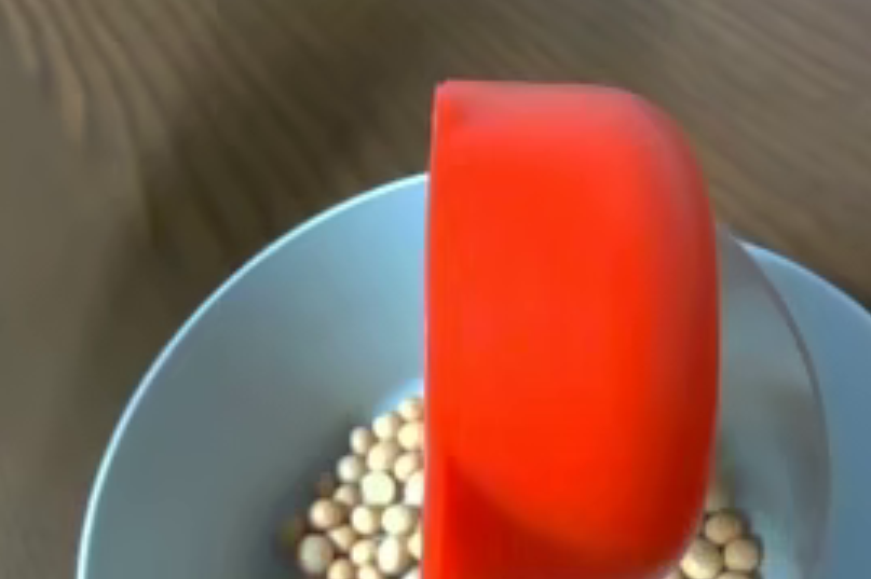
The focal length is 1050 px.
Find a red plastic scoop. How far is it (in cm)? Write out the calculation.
Pixel: (571, 260)
Edges: (430, 429), (712, 435)
Apparent size = sqrt((712 - 430)^2 + (435 - 429)^2) = 282 px
True size: about 2.7 cm
Distance from the camera = focal length * true size / apparent size = 1050 * 2.7 / 282 = 10.1 cm
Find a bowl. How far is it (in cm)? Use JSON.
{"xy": [289, 357], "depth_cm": 20.3}
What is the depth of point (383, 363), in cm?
21.1
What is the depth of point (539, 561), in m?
0.101
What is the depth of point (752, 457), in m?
0.164
